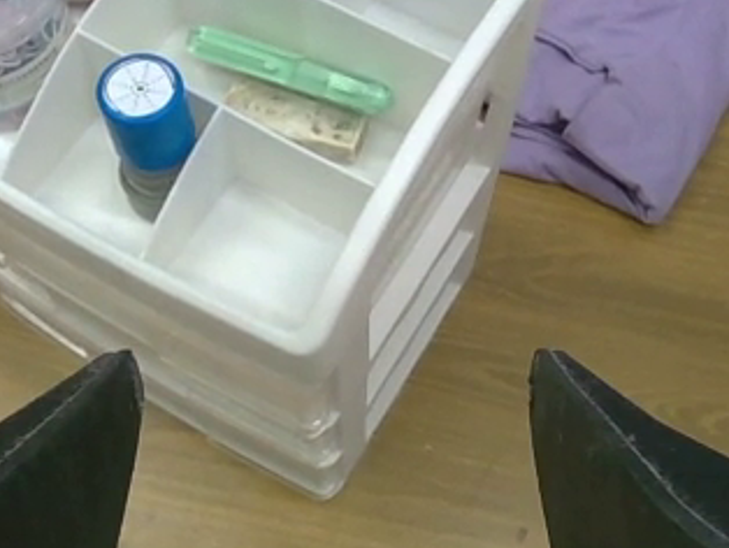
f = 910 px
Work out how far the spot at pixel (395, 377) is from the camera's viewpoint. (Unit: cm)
50.2cm
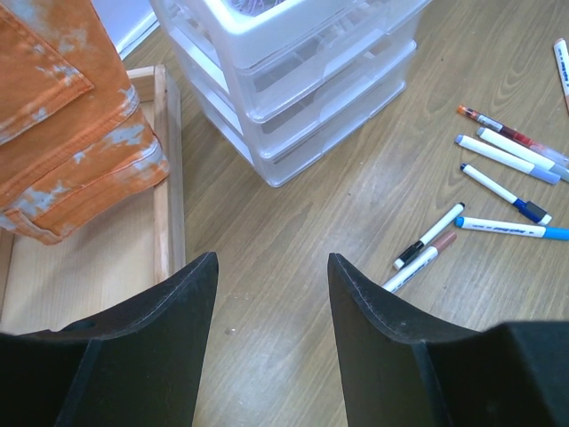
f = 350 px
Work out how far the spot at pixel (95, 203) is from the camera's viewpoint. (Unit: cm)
36.6cm
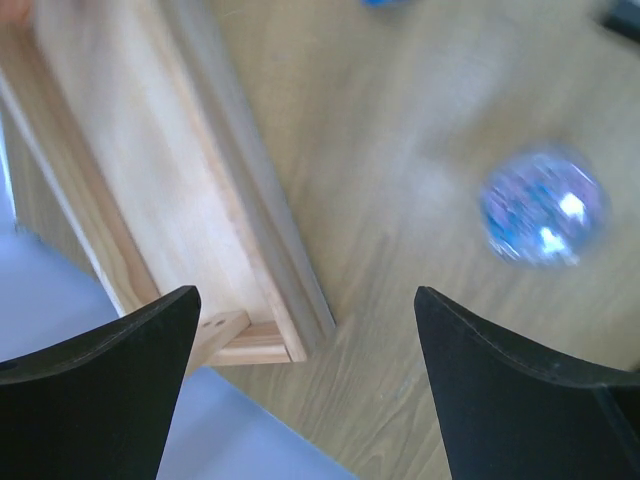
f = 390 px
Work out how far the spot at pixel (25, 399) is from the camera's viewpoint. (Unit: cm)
6.4cm
